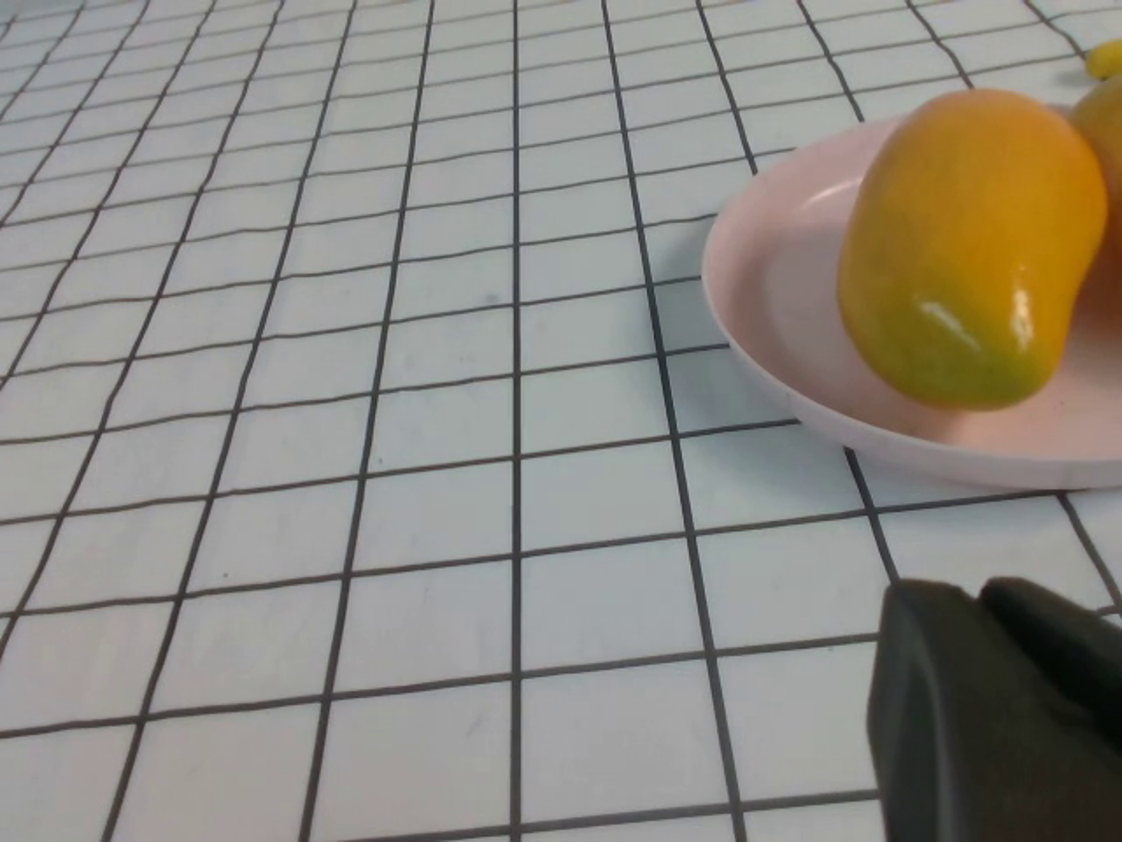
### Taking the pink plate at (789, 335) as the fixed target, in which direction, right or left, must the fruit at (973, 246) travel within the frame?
left

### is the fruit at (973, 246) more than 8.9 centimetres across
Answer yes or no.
no

